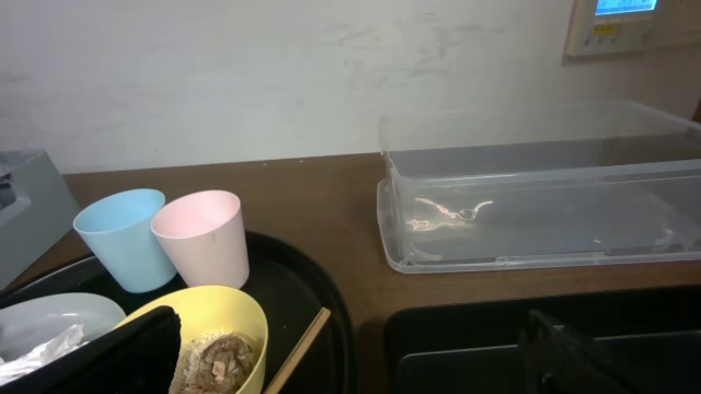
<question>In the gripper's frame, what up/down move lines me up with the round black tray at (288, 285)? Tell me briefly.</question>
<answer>It's 0.146 m down.</answer>
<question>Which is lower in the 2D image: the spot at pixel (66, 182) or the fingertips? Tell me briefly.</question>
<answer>In the 2D image, the fingertips appear lower than the spot at pixel (66, 182).</answer>
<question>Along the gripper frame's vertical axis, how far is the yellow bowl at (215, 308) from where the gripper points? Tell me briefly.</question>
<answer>Shift 0.129 m down.</answer>
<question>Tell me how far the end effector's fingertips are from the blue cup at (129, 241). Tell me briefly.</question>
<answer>That's about 0.293 m.</answer>
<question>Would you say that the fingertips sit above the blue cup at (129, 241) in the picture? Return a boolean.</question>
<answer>False.</answer>
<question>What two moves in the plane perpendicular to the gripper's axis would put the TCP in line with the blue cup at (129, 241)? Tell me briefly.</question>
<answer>It's 0.195 m to the left and 0.096 m down.</answer>
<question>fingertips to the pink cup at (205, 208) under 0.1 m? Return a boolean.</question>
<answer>false</answer>
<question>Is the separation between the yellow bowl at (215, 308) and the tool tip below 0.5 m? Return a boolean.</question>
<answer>true</answer>
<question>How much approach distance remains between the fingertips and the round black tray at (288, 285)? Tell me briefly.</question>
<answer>Roughly 0.200 m ahead of the tips.</answer>
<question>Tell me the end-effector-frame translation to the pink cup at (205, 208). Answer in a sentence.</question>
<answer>It's 0.139 m to the left, 0.082 m down and 0.234 m forward.</answer>
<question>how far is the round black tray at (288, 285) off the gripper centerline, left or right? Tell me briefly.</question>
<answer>0.057 m to the left, approximately.</answer>
